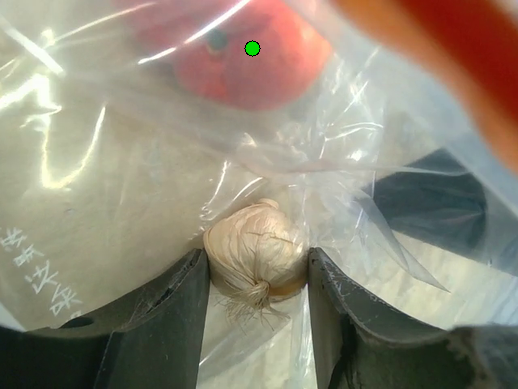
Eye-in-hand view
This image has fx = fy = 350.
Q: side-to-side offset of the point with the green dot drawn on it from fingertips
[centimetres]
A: 0.4 cm left
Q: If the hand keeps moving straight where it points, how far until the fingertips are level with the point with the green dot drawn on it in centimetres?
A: approx. 8.5 cm
